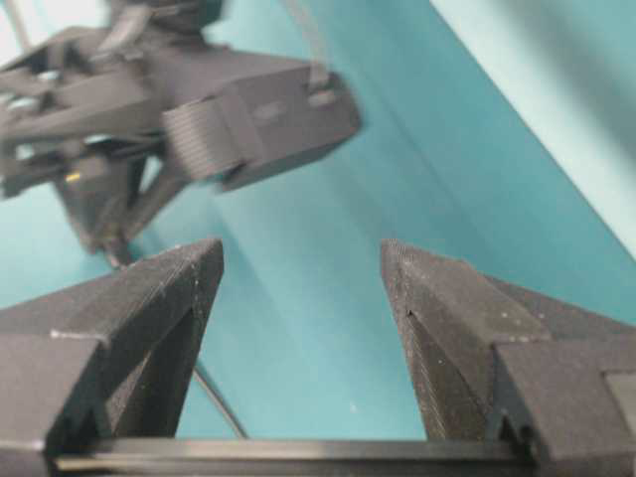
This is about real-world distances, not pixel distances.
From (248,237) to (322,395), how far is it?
109 millimetres

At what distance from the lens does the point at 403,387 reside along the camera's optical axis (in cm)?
39.8

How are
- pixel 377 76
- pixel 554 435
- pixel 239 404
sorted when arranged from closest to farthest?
pixel 554 435 → pixel 239 404 → pixel 377 76

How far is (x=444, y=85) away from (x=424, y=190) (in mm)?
105

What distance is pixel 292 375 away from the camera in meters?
0.38

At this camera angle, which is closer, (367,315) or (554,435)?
(554,435)

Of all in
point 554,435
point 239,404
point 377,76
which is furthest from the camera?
point 377,76

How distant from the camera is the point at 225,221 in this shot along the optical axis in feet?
1.35

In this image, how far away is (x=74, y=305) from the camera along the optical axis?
9.0 centimetres

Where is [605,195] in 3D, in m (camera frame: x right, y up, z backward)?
(0.222, 0.040, -0.491)

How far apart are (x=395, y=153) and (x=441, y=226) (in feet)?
0.21

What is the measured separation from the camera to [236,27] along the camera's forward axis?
475 mm

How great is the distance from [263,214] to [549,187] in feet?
0.77

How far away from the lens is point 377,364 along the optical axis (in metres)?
0.40

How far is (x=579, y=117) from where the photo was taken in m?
0.50

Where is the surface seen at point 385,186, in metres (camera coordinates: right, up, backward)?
(0.051, 0.044, -0.461)

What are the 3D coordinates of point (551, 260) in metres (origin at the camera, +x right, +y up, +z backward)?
(0.174, -0.010, -0.475)

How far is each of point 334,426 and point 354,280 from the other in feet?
0.31

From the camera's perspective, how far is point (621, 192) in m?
0.48

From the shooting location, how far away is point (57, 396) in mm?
67

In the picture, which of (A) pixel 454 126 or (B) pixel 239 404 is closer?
(B) pixel 239 404

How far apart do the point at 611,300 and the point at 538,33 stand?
8.54 inches
